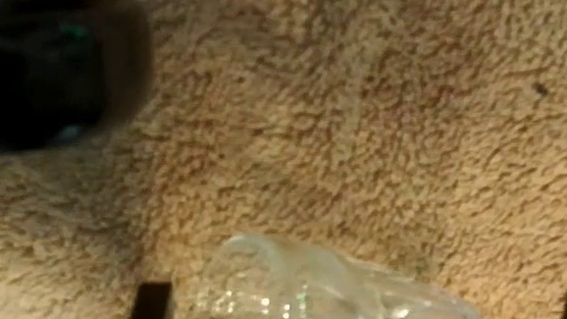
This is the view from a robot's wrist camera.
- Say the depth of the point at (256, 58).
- Somewhere near 17 cm.
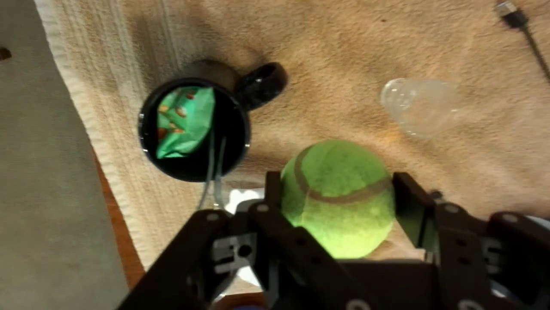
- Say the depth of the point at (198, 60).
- Somewhere near 29 cm.
